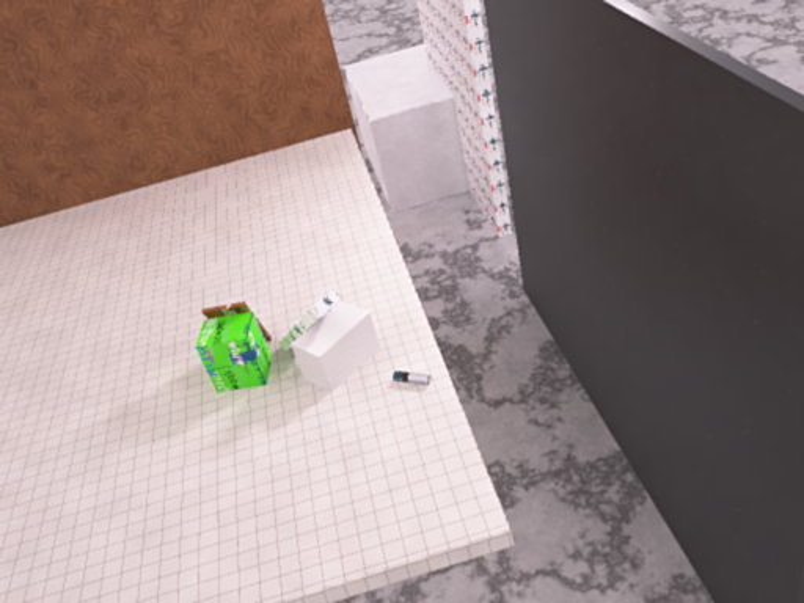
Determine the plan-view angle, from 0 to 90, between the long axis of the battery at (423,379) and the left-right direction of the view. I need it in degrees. 22°.
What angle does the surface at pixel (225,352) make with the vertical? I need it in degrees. 0°.
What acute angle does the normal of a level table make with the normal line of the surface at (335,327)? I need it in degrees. 0°.
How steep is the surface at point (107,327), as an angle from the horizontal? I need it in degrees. 0°.
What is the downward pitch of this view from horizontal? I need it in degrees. 36°.
